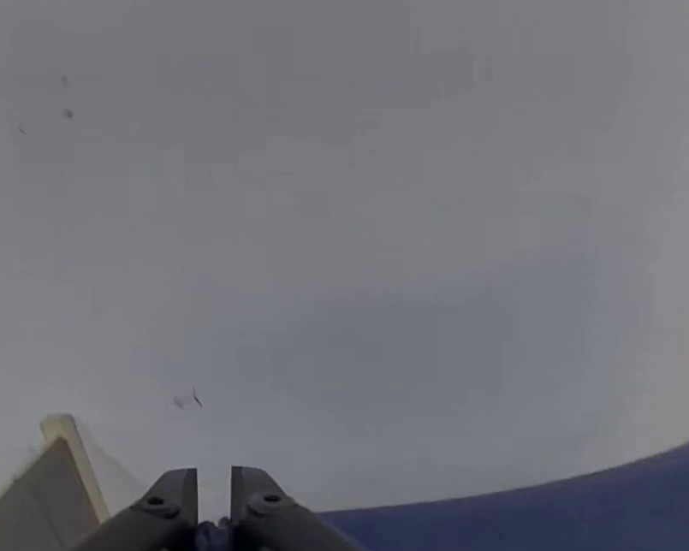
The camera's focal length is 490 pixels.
please estimate depth for the point at (591,79)
1: 124.6 centimeters
2: 72.5 centimeters
=> 2
What's the distance from my viewpoint to the point at (319,272)?
1: 78.9 centimeters
2: 22.6 centimeters
3: 42.2 centimeters
=> 1
How far away does the point at (394,188) sit from the point where this was shot?
1: 123.0 centimeters
2: 76.0 centimeters
=> 2
